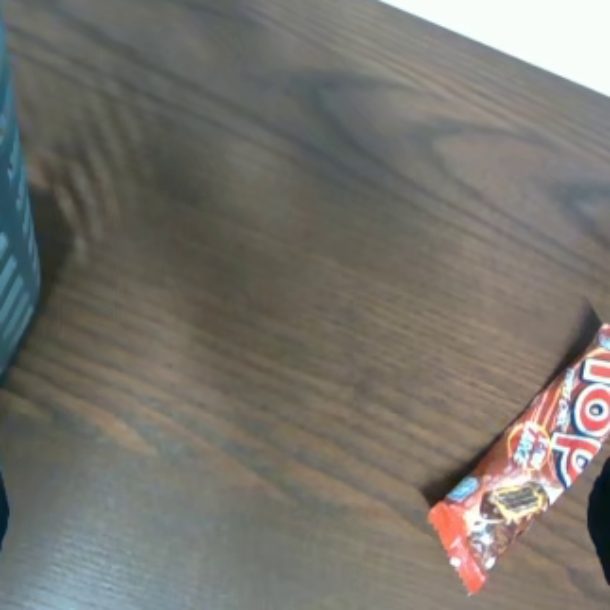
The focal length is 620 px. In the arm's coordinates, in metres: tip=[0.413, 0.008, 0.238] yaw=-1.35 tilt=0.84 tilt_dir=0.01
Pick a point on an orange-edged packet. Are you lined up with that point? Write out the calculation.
Orange-edged packet: pixel (542, 452)
Spot straight below the gripper: (185, 497)
Error right in the image ≈ 0.198 m
Error up in the image ≈ 0.026 m
Image right, in the arm's axes = (cos(yaw), sin(yaw)) = (cos(-1.35), sin(-1.35)) = (0.219, -0.976)
Image up, in the arm's axes = (-sin(yaw), cos(yaw)) = (0.976, 0.219)
Move = error right × image right + error up × image up = 0.198 × (0.219, -0.976) + 0.026 × (0.976, 0.219) = (0.069, -0.188) m
Goal = tip + move = (0.413, 0.008) + (0.069, -0.188) = (0.482, -0.180) m
Distance to move = √(0.069² + (-0.188)²) = 0.200 m
Lined up (within 0.02 m)? 0.200 ≥ 0.02, so no
